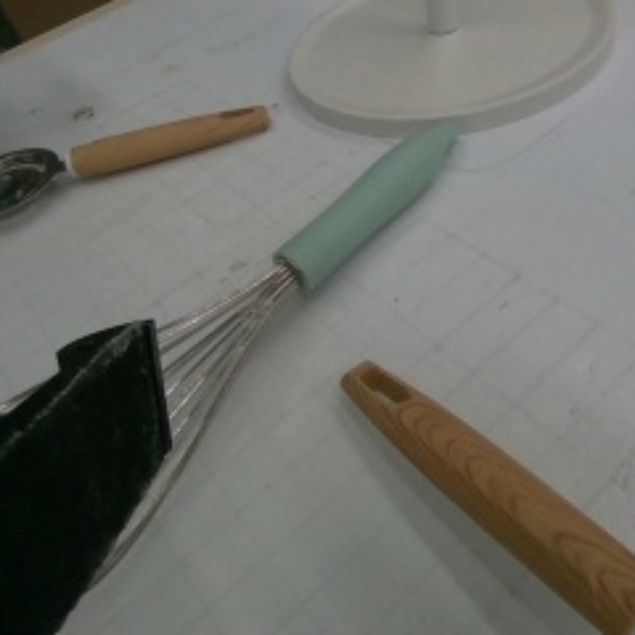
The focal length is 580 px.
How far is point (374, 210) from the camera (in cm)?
25.8
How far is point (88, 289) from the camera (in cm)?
28.7
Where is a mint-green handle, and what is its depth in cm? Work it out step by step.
Position in the image: (371, 205)
Edges: (356, 182), (391, 222)
Size in pixels = sqrt((391 - 356)^2 + (222 - 182)^2) = 53 px
Physical size ≈ 2.4 cm
Depth = focal length * physical size / size in pixels = 580 * 2.4 / 53 = 26.3 cm
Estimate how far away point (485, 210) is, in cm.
26.9
